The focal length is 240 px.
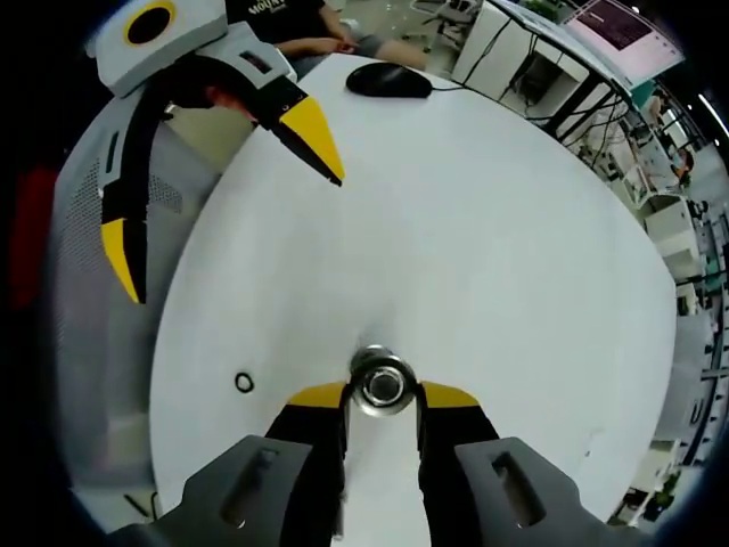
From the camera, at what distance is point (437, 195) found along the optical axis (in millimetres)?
219

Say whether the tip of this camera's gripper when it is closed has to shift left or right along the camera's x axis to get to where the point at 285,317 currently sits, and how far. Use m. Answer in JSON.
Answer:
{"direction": "left", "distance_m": 0.075}

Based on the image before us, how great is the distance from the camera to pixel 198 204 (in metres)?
0.198

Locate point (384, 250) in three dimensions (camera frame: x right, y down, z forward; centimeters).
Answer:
(1.0, -2.5, 20.4)

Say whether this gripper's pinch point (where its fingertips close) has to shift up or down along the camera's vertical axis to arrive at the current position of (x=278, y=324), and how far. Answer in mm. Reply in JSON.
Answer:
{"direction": "up", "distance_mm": 25}

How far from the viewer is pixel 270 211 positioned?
7.90 inches

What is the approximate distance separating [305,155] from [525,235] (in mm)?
232

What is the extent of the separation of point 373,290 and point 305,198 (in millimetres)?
102

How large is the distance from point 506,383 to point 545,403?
7.4cm

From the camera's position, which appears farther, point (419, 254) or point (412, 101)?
point (412, 101)

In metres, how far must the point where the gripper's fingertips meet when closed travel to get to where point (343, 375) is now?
0.064

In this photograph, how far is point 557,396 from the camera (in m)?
0.195

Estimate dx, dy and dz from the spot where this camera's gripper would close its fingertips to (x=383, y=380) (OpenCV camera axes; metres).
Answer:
(0.002, -0.007, -0.003)

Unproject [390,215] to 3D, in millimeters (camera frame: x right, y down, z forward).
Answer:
(16, -56, 210)

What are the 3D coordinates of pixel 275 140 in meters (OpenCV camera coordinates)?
(-0.106, -0.150, 0.216)

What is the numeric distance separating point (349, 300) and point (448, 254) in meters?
0.096

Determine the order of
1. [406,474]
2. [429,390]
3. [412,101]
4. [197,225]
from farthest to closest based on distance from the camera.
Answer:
[412,101]
[197,225]
[406,474]
[429,390]

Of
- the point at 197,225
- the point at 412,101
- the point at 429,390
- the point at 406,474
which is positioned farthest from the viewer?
the point at 412,101

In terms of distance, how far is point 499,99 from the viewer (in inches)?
44.32

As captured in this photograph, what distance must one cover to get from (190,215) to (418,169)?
9.57 inches

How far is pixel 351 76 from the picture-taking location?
0.221 metres

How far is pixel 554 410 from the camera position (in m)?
0.191

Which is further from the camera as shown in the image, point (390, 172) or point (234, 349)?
point (390, 172)

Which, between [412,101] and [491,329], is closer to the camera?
[491,329]

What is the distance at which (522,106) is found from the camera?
114.2cm

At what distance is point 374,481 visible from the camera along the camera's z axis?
0.164m

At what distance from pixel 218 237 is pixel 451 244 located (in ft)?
0.714
